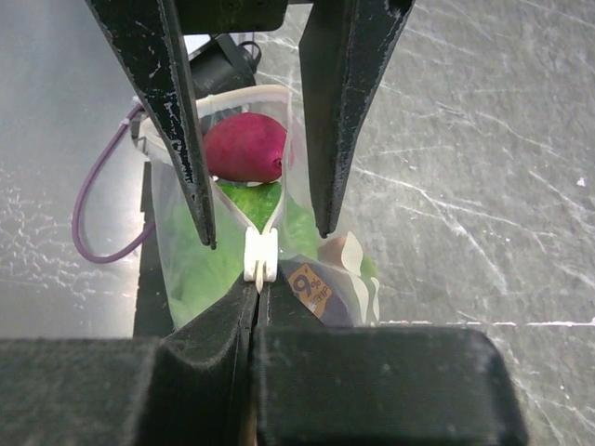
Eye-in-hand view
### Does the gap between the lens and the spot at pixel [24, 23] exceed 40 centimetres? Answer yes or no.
Yes

